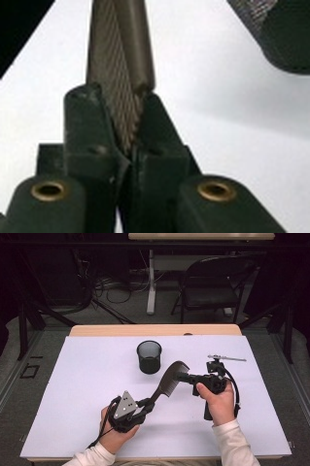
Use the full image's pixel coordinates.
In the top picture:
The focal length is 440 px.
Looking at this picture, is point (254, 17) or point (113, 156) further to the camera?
point (254, 17)

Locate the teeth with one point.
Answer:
(119, 41)

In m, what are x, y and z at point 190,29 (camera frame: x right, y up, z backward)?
(0.029, 0.075, -0.393)

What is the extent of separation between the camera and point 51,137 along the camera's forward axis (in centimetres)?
42.8

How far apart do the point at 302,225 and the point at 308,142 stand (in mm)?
50

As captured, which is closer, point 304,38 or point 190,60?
point 304,38

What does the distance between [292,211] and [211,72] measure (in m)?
0.128

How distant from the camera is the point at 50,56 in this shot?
514mm

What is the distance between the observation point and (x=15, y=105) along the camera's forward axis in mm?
501

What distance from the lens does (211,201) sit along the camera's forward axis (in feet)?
0.241

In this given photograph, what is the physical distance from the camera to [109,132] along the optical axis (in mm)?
89

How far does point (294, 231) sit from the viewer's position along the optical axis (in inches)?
10.15

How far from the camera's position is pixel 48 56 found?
0.516 m

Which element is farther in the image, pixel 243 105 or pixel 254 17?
pixel 243 105

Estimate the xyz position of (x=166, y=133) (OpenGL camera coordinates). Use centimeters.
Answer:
(0.2, -0.3, -8.8)

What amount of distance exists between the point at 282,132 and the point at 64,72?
26.1 centimetres

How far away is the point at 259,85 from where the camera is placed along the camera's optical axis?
1.055ft

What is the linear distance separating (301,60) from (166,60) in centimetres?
12.6
